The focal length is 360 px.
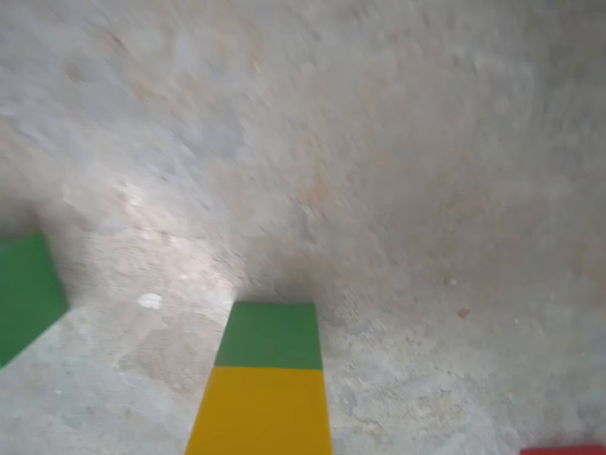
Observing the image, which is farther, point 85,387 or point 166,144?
point 85,387

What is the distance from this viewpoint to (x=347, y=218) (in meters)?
0.128

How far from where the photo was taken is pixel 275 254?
0.430 feet

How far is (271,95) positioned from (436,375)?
11.5 cm

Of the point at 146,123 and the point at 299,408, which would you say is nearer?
the point at 299,408

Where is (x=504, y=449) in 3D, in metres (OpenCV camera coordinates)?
(0.084, 0.087, 0.155)

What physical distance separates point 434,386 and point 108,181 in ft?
0.472

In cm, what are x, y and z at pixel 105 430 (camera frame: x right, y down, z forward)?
(-9.2, 8.8, 15.2)

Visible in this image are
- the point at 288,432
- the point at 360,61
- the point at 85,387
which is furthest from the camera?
the point at 85,387

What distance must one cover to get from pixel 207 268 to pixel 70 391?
3.46 inches

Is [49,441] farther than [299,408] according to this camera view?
Yes

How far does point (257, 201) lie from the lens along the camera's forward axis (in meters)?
0.126

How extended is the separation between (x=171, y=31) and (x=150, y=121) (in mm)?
26

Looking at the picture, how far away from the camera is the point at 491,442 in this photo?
154mm

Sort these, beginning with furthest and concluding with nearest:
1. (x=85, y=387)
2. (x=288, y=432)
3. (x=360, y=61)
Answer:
(x=85, y=387), (x=360, y=61), (x=288, y=432)

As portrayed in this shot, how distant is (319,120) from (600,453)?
16.5 centimetres

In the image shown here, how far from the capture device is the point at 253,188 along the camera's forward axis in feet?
0.410

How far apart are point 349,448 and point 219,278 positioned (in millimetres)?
91

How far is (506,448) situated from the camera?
0.509 ft

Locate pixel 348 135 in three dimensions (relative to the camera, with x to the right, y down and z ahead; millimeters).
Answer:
(13, -27, 121)

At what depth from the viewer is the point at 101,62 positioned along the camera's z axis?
0.374 ft

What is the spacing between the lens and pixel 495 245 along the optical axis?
132 millimetres

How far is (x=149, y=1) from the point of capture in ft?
0.362
